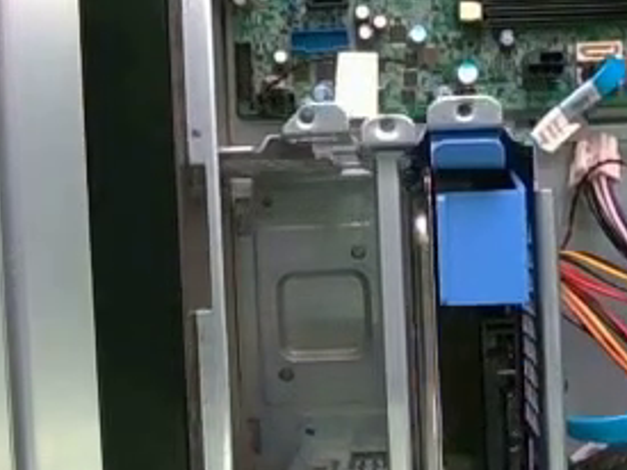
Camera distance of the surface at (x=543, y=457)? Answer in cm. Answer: ~21.6 centimetres
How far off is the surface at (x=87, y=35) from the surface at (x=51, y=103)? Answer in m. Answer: ~0.191 metres
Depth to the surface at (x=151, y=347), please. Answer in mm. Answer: ~196 millimetres
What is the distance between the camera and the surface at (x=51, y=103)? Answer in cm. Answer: ~37.6 centimetres
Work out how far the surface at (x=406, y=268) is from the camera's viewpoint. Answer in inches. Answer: ~8.4 inches
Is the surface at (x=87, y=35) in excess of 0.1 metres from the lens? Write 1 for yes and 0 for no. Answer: 1
